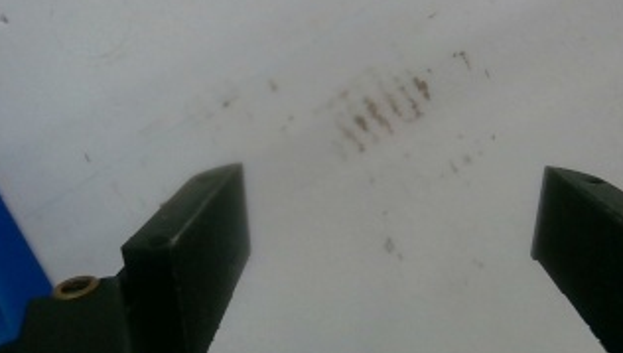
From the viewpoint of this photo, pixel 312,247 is 27.4 cm away.
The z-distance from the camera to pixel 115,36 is 28.2 cm.
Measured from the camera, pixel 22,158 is 28.4 cm away.
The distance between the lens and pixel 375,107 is 27.3 cm.
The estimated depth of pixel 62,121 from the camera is 28.3 cm.
